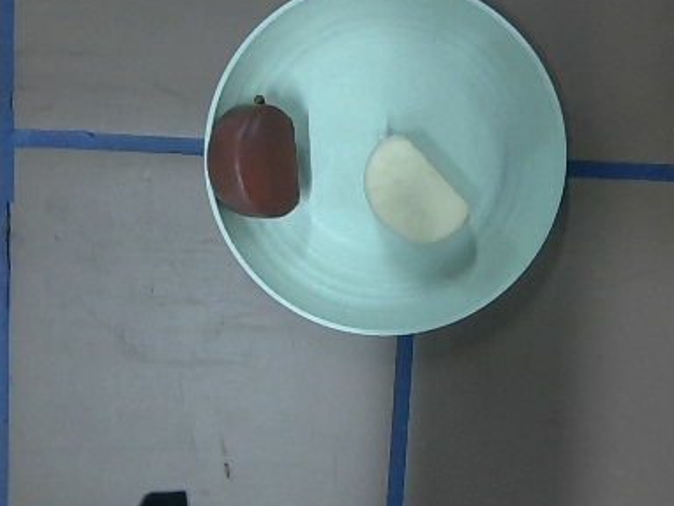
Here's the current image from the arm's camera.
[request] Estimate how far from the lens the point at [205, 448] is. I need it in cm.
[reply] 50.7 cm
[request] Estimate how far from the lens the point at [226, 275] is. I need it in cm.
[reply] 49.1 cm
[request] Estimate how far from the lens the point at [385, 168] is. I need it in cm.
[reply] 43.9 cm
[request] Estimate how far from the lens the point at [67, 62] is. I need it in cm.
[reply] 47.6 cm
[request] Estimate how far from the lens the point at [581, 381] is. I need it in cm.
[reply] 48.7 cm
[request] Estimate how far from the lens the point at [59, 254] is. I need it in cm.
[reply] 49.4 cm
